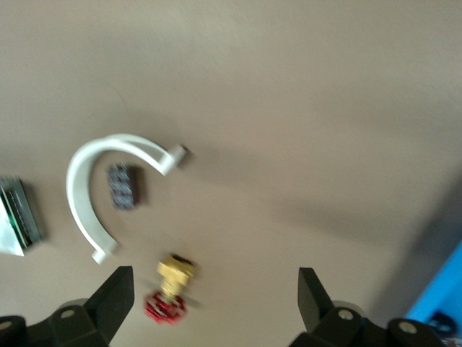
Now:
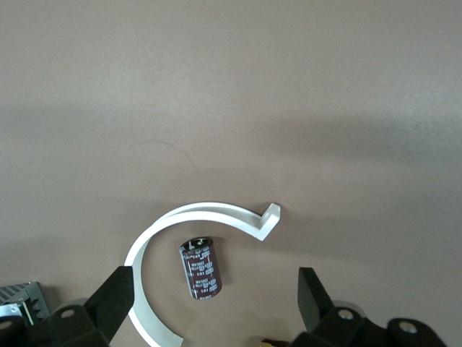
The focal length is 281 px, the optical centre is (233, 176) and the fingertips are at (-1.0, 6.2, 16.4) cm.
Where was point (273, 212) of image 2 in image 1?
[175, 154]
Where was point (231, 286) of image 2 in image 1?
[149, 208]
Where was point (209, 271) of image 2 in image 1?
[128, 191]
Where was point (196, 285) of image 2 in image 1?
[119, 199]
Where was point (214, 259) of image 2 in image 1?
[132, 182]
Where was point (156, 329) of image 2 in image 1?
[93, 227]
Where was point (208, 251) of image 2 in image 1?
[127, 176]
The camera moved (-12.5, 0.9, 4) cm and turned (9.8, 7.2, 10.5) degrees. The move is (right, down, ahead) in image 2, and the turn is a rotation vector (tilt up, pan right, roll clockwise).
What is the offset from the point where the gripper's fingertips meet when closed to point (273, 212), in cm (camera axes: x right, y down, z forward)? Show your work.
Match in image 1: (175, 154)
Lens distortion: small
Without the rotation = (175, 154) rotated by (-9.8, -7.2, -10.5) degrees = (138, 217)
Parallax in x = 138 - 273 = -135 px
Pixels from centre = 138 - 233 = -95 px
Depth = (focal length * move right - pixels from centre * move ahead) / parallax = (281 * (-12.5) - (-95) * 4) / (-135) = (-3512.5 - (-380)) / (-135) = -3132.5 / (-135) = 23.2 cm
Right of the camera = (x - centre x) * depth / focal length = (273 - 233) * 23.2 / 281 = 3.3 cm
Down from the camera = (y - centre y) * depth / focal length = (212 - 176) * 23.2 / 281 = 3.0 cm
From the fingertips = (right, down, depth) - fingertips = (3.3, 3.0, 23.2) - (-1.0, 6.2, 16.4) = (4.3, -3.2, 6.8) cm
Would closing now pinch that exact spot? no
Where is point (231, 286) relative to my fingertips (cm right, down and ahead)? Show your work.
Match in image 1: (149, 208)
Lens distortion: small
Without the rotation = (149, 208) rotated by (-9.8, -7.2, -10.5) degrees = (117, 281)
Parallax in x = 117 - 231 = -114 px
Pixels from centre = 117 - 233 = -116 px
Depth = (focal length * move right - pixels from centre * move ahead) / parallax = (281 * (-12.5) - (-116) * 4) / (-114) = (-3512.5 - (-464)) / (-114) = -3048.5 / (-114) = 26.7 cm
Right of the camera = (x - centre x) * depth / focal length = (231 - 233) * 26.7 / 281 = -0.2 cm
Down from the camera = (y - centre y) * depth / focal length = (286 - 176) * 26.7 / 281 = 10.5 cm
From the fingertips = (right, down, depth) - fingertips = (-0.2, 10.5, 26.7) - (-1.0, 6.2, 16.4) = (0.8, 4.3, 10.3) cm
Would closing now pinch that exact spot? no
